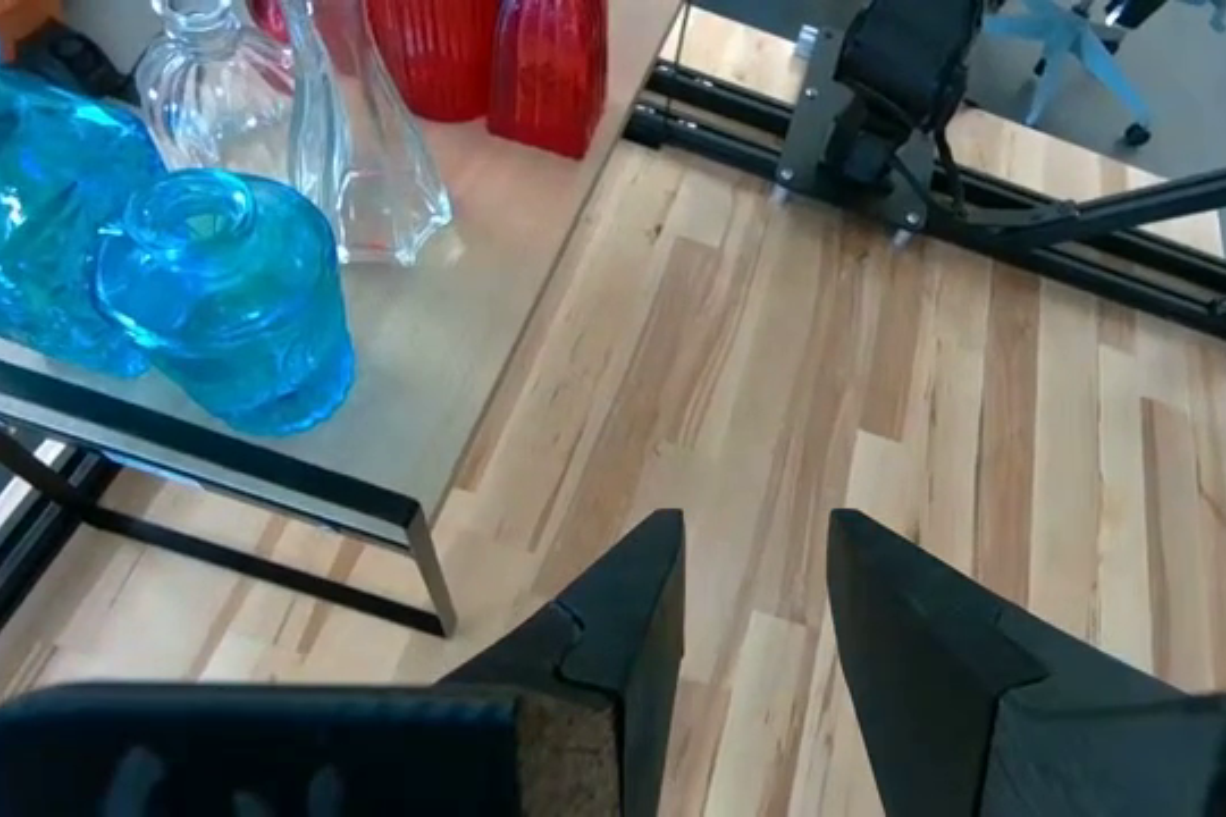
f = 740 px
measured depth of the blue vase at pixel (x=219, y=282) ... 22.0 cm.
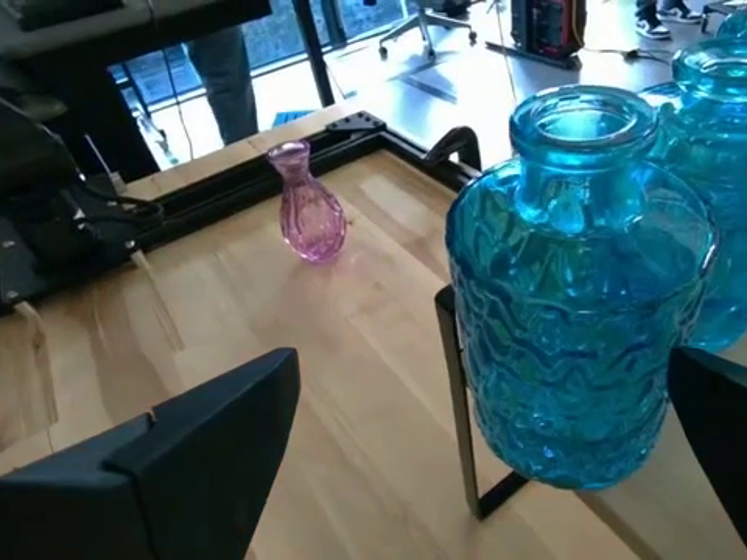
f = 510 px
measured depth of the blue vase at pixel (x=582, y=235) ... 10.5 cm.
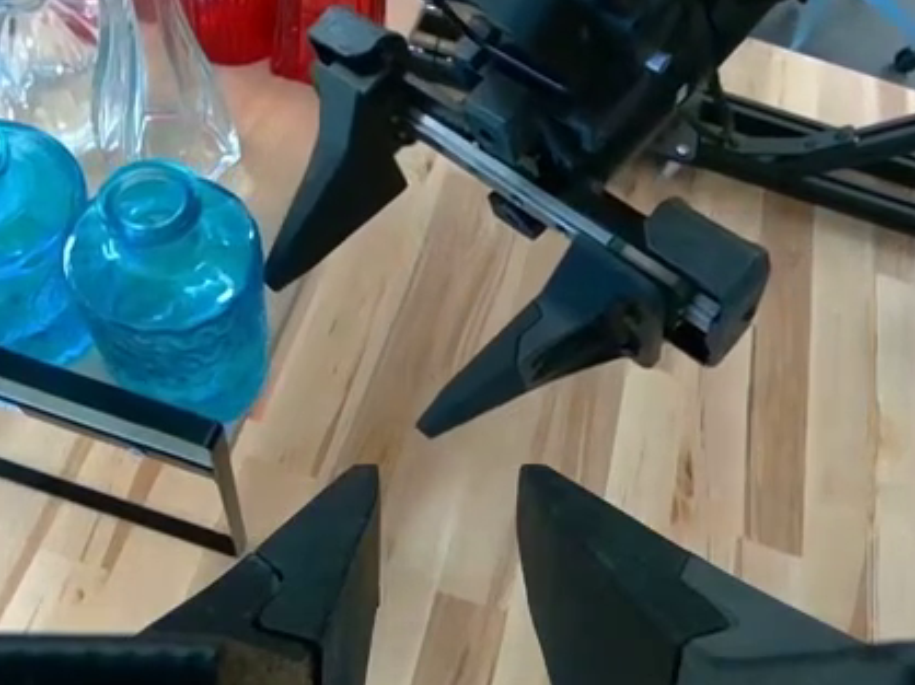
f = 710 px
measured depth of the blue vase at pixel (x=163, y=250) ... 20.9 cm.
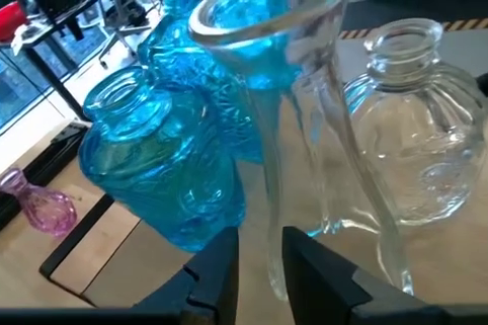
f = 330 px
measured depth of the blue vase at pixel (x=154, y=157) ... 13.8 cm.
